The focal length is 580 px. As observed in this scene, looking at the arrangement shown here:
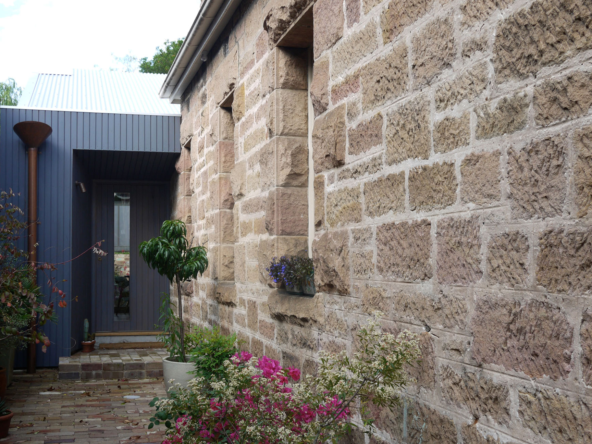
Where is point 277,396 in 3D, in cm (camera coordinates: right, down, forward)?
(-9, 79, 265)

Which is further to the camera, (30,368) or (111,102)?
(111,102)

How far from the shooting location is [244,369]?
2.79 meters

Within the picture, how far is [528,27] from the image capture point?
6.26ft

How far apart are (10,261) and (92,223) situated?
3.33 meters

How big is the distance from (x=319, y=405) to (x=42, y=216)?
6.68m

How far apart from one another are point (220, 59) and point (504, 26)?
189 inches

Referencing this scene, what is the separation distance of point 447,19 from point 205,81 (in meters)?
5.32

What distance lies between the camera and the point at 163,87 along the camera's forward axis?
8.80 metres

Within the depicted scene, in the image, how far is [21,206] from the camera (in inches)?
321

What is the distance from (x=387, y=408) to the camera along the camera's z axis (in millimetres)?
2748

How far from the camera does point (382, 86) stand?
2.86 m

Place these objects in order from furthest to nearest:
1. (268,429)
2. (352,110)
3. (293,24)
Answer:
1. (293,24)
2. (352,110)
3. (268,429)

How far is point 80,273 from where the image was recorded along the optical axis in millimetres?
9024

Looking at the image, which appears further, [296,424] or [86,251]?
[86,251]

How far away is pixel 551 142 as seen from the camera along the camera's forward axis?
1805 mm

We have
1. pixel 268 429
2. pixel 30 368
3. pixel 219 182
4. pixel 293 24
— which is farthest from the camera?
pixel 30 368

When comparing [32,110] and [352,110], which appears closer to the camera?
[352,110]

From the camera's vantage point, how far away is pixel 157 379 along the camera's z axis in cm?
770

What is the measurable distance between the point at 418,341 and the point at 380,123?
1.06 m

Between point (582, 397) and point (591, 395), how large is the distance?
3 centimetres

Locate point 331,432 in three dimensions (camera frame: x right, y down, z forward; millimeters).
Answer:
(155, 934, 2588)

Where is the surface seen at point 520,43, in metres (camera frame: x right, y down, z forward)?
(0.74, -0.59, 1.94)
